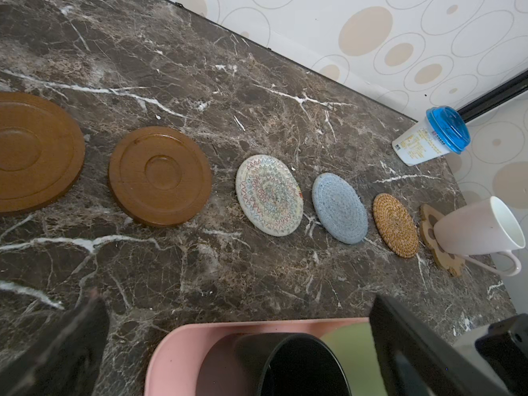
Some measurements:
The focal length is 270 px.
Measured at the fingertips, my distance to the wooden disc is 24.7 centimeters.
